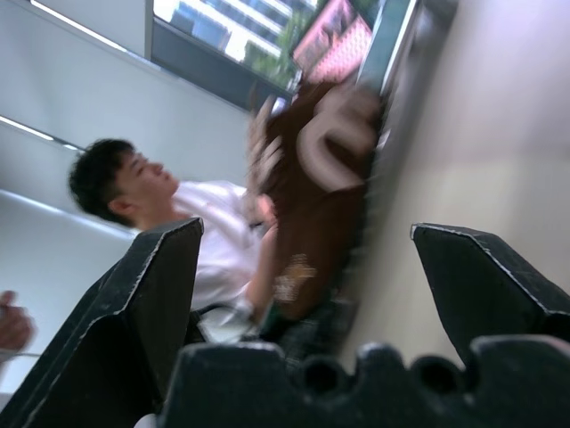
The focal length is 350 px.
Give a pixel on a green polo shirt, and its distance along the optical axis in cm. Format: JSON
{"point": null, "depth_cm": null}
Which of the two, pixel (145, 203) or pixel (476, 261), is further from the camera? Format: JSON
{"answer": "pixel (145, 203)"}
